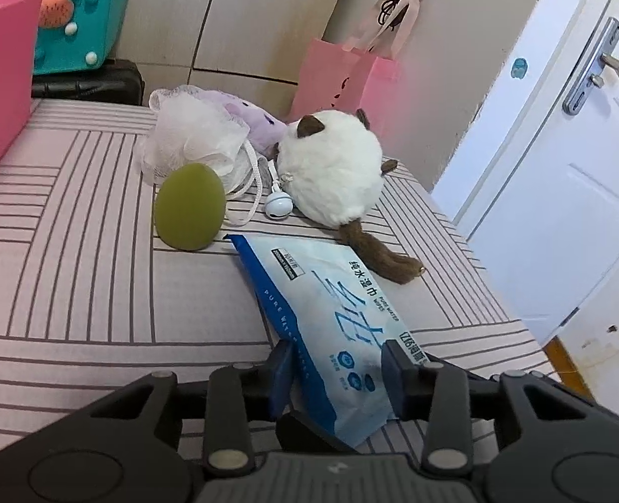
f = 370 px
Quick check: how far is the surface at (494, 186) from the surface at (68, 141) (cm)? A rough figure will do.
Straight line: 65 cm.

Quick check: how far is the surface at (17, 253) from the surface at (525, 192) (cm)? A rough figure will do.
Straight line: 77 cm.

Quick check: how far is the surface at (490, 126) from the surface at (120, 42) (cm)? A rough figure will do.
Straight line: 88 cm.

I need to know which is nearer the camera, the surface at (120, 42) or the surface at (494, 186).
Closer: the surface at (494, 186)

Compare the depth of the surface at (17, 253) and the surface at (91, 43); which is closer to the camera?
It looks like the surface at (17, 253) is nearer.

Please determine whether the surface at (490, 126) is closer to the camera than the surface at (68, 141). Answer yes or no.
no

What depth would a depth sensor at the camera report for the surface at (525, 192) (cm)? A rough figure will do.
The depth is 65 cm.

